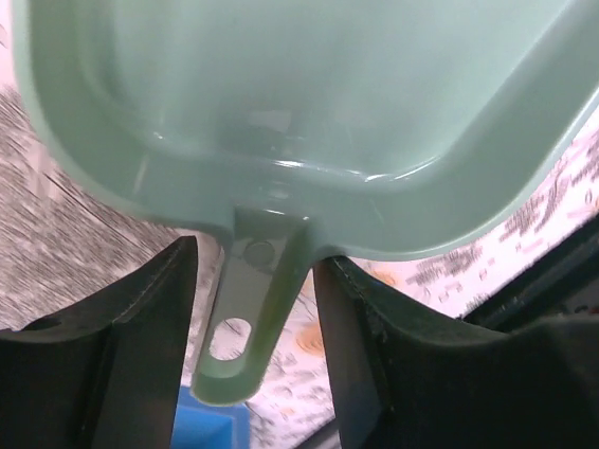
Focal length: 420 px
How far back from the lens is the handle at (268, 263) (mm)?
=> The distance from the camera to the handle at (268, 263) is 138 mm.
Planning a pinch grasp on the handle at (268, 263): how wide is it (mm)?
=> From the image, the width of the handle at (268, 263) is estimated at 28 mm.
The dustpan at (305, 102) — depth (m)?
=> From where the picture was taken, the dustpan at (305, 102) is about 0.126 m away.
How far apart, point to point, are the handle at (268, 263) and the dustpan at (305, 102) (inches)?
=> The distance of the handle at (268, 263) from the dustpan at (305, 102) is about 2.1 in.
